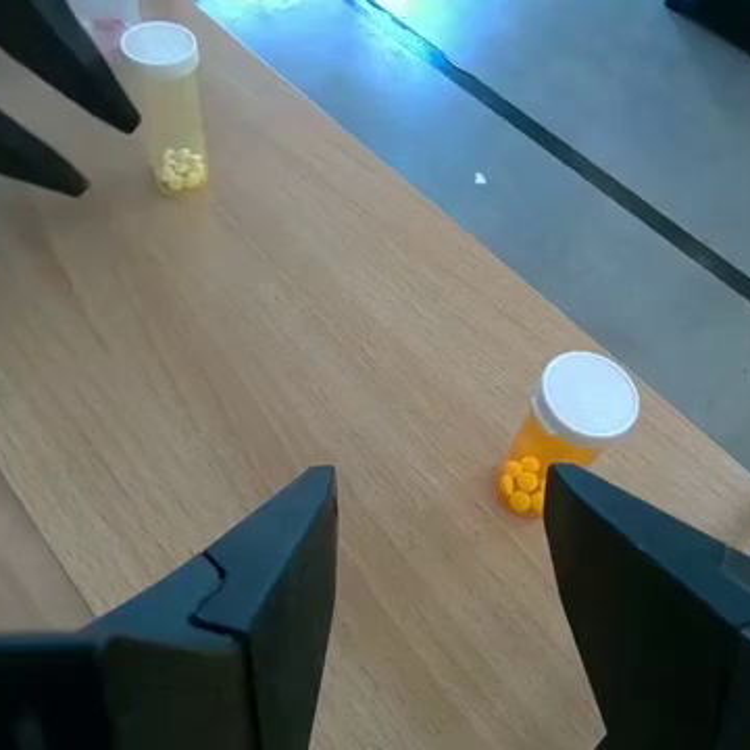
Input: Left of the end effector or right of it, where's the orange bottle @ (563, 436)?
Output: right
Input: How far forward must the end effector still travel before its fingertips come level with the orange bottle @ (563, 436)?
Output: about 62 mm
